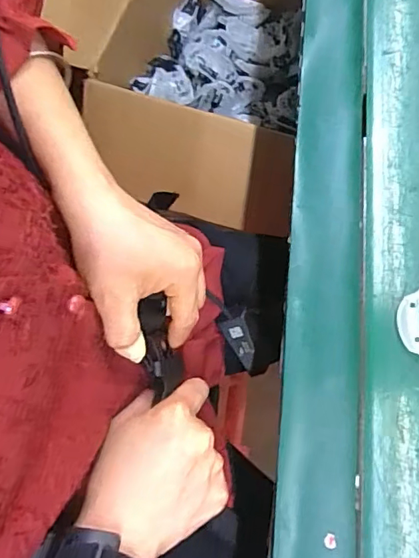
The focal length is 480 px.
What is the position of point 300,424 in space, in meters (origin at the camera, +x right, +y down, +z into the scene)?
(0.063, 0.091, 0.309)

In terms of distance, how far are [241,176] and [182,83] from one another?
1.068 feet

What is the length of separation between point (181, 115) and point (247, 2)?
14.82 inches

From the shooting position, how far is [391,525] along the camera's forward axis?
0.286 meters

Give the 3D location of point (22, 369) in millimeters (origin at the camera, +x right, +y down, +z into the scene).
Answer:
(-73, 36, 232)

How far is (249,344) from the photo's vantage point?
47.0cm

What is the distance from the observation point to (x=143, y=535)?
0.307m

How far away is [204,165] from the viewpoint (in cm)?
76.2

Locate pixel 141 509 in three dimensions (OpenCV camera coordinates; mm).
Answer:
(-32, 133, 310)

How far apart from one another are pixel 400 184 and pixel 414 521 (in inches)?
8.85

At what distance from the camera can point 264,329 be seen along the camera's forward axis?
19.16 inches

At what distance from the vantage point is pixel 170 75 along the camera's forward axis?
37.00 inches

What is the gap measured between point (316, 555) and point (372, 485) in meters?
0.051

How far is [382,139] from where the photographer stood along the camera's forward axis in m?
0.342

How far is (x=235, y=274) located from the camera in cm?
51.8

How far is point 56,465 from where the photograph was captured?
287mm

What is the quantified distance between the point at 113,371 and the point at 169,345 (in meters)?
0.041
